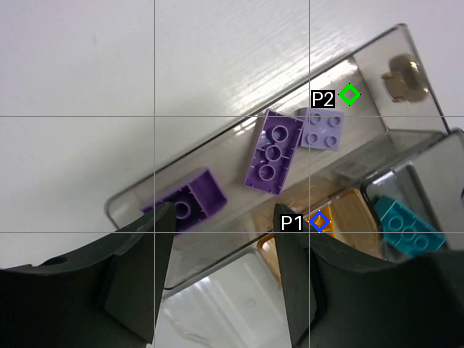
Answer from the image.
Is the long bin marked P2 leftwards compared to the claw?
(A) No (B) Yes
A
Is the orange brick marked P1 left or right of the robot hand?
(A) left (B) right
B
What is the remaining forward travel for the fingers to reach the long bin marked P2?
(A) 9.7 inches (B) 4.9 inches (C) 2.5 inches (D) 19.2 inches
B
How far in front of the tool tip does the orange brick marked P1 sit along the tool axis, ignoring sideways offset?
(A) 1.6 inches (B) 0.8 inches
A
